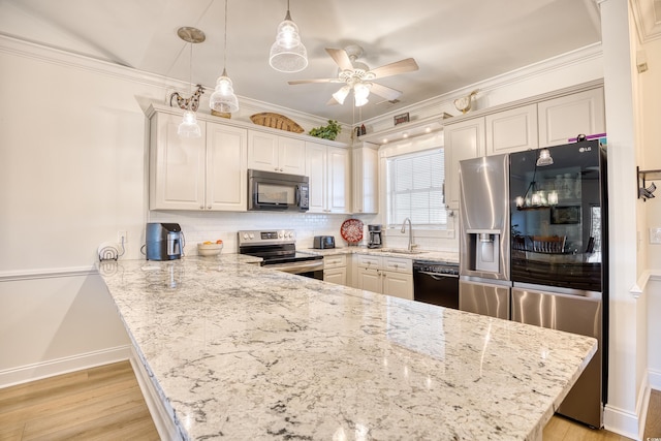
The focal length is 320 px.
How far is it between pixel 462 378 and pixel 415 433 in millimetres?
221

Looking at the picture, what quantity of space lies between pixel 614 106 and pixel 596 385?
1648mm

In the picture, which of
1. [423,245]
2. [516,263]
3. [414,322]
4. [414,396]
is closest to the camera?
[414,396]

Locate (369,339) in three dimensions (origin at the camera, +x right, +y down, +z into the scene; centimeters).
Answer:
(10, 32, 85)

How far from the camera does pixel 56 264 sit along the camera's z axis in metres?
2.65

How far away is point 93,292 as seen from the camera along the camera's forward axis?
111 inches

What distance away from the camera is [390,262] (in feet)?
11.2

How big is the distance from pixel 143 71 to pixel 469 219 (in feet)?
10.6

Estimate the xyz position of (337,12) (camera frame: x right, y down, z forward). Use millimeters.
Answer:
(47, -1441, 2193)

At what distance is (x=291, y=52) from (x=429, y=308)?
1426 millimetres

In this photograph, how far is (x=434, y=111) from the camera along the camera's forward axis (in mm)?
3760

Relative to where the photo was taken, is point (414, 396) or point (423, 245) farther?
point (423, 245)

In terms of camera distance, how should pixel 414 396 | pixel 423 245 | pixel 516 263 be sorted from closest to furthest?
1. pixel 414 396
2. pixel 516 263
3. pixel 423 245

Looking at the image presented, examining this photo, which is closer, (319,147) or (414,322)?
(414,322)

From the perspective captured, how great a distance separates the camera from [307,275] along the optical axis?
3514 mm

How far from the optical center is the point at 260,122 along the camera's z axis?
3.70 meters

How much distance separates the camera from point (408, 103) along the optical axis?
12.8ft

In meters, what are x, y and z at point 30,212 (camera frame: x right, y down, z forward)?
(-2.41, -0.07, 2.54)

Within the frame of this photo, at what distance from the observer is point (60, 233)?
2.66 meters

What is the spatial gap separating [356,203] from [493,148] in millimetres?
1834

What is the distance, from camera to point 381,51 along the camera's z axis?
2.68 metres

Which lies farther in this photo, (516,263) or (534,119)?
(534,119)

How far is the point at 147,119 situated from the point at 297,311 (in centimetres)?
285
